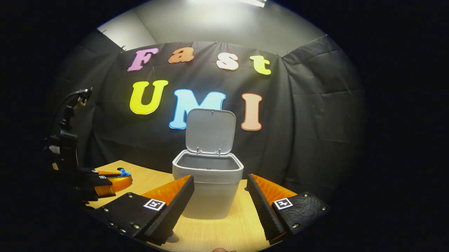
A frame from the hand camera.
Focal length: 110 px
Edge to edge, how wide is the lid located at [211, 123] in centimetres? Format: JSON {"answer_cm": 19.3}
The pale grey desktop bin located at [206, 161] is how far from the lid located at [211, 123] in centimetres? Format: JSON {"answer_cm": 18.2}
